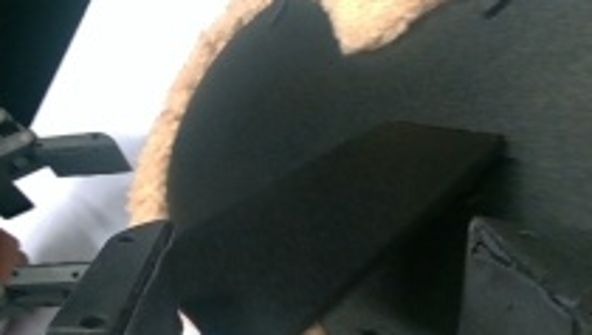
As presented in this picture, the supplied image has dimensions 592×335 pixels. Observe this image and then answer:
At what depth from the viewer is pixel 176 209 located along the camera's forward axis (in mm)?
208

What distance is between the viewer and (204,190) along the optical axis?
0.201 m

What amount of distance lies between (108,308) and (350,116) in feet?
0.340

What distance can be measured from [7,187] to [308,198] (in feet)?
0.747

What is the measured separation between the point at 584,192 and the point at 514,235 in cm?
2.6

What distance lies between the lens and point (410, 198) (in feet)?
0.381

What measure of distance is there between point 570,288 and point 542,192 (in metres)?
0.042

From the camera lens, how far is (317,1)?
0.190 meters

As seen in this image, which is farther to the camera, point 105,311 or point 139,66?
point 139,66

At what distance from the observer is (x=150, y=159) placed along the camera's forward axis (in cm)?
23.5

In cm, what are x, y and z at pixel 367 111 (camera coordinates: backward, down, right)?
(-16.0, -1.4, 1.8)

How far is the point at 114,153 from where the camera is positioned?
0.287 m

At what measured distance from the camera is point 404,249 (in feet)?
0.425

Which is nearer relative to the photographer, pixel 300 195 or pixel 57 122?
pixel 300 195

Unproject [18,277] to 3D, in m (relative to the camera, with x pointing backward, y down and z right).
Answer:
(-0.248, 0.046, -0.116)

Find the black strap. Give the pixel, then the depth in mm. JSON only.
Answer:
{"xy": [336, 232], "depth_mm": 121}

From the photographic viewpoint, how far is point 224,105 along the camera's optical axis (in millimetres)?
212

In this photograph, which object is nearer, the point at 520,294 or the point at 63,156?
the point at 520,294
